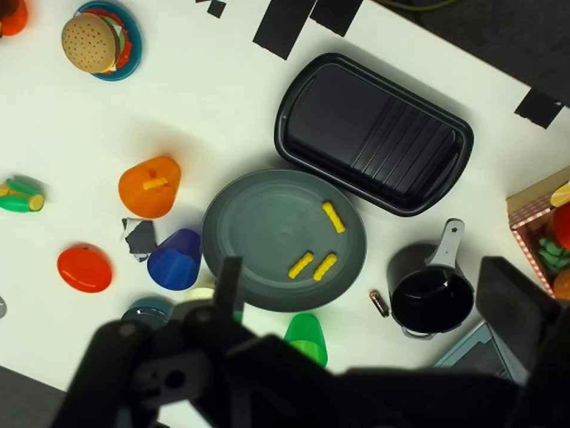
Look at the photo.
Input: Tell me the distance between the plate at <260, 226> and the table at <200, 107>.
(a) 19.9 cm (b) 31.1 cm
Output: a
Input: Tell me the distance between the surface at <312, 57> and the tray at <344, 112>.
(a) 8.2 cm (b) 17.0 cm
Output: a
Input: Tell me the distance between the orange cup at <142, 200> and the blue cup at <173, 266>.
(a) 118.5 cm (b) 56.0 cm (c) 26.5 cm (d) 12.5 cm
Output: d
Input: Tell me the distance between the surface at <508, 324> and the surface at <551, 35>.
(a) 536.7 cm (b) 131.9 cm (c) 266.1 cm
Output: b
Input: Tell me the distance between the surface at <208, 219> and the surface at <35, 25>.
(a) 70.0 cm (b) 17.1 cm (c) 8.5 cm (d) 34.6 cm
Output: d
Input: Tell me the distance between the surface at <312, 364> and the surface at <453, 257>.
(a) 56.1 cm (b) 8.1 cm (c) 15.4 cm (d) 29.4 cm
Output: a
